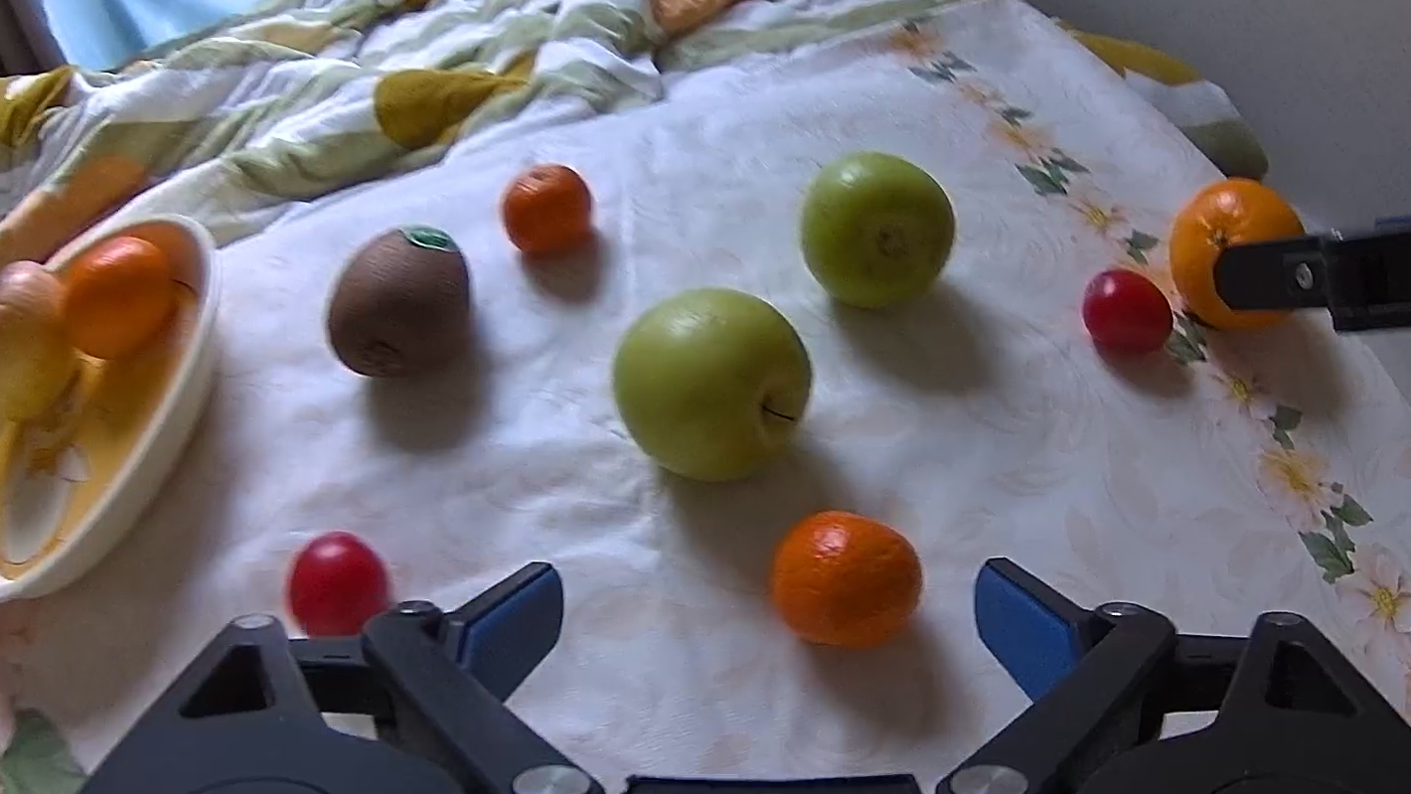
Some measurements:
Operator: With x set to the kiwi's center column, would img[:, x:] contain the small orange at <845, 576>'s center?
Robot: Yes
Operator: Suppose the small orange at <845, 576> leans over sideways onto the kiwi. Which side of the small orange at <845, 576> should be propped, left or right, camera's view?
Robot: Left
